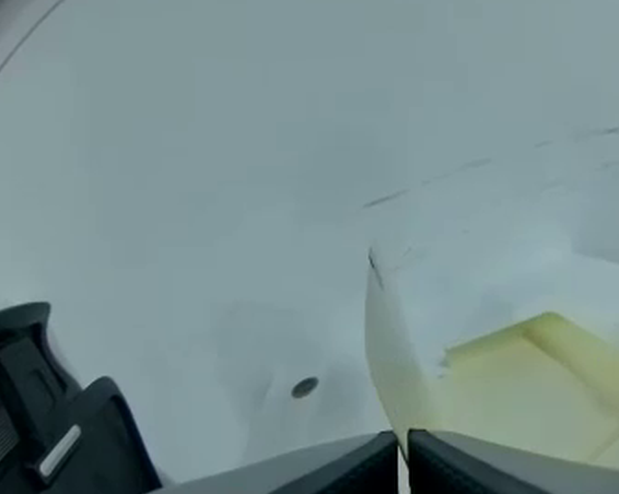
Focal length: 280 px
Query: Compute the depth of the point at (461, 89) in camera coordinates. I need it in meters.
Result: 0.57 meters
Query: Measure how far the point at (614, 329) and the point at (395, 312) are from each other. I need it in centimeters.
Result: 47 centimeters
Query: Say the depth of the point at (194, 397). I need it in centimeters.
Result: 76 centimeters
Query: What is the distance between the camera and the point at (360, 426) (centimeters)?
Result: 38 centimeters
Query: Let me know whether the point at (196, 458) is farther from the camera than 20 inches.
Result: yes
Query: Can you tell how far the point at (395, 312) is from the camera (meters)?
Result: 0.64 meters
